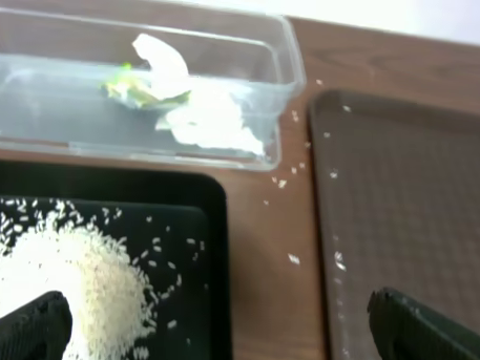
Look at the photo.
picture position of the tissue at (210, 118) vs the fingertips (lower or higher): higher
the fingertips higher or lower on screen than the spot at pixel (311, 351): higher
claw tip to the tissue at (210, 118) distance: 0.24 m
